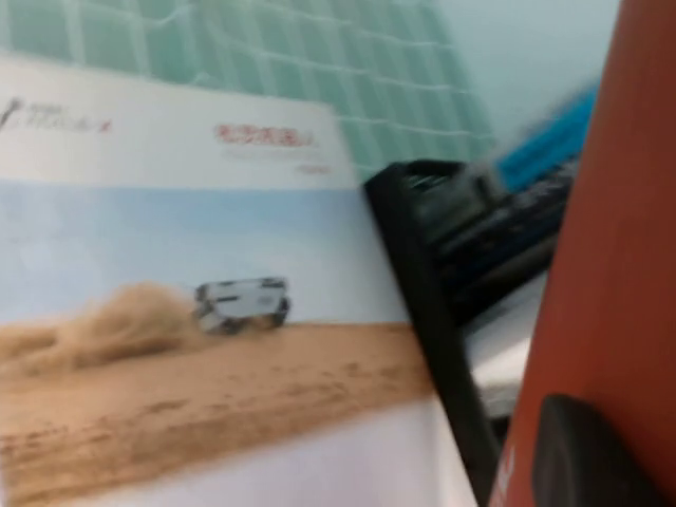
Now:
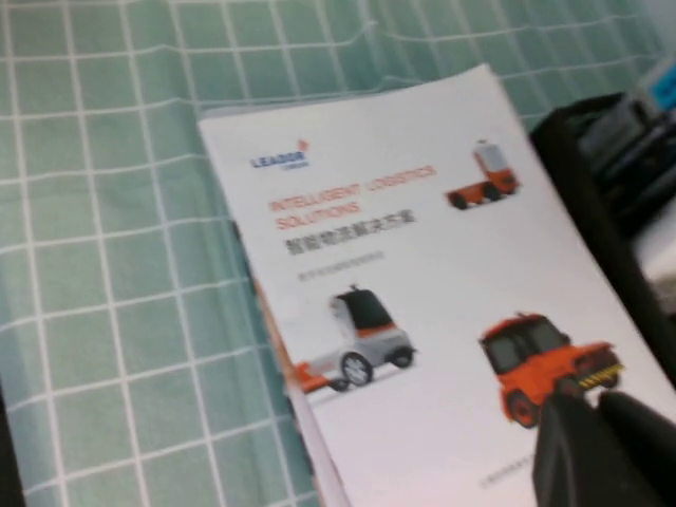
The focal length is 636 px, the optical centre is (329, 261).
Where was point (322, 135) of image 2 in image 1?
[93, 117]
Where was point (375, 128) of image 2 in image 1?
[171, 128]
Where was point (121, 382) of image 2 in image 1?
out of view
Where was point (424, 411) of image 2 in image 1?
out of view
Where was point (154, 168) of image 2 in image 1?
out of view
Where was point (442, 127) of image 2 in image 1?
[256, 151]
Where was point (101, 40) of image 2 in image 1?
out of view
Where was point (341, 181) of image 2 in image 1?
[106, 185]
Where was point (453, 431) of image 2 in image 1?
out of view
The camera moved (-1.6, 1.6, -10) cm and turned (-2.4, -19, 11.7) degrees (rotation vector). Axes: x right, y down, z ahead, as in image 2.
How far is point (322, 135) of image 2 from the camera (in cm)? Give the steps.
In image 1: (93, 117)
Lens distortion: small
Without the rotation = (93, 117) rotated by (2.4, 19, -11.7) degrees = (287, 127)
Parallax in x = 287 - 322 = -35 px
Pixels from centre = 287 - 329 = -42 px
Depth = (focal length * move right - pixels from centre * move ahead) / parallax = (636 * (-1.6) - (-42) * (-10)) / (-35) = (-1017.6 - 420) / (-35) = -1437.6 / (-35) = 41.1 cm
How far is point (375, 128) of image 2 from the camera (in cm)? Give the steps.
In image 1: (171, 128)
Lens distortion: small
Without the rotation = (171, 128) rotated by (2.4, 19, -11.7) degrees = (358, 118)
Parallax in x = 358 - 375 = -17 px
Pixels from centre = 358 - 329 = 29 px
Depth = (focal length * move right - pixels from centre * move ahead) / parallax = (636 * (-1.6) - 29 * (-10)) / (-17) = (-1017.6 - (-290)) / (-17) = -727.6 / (-17) = 42.8 cm
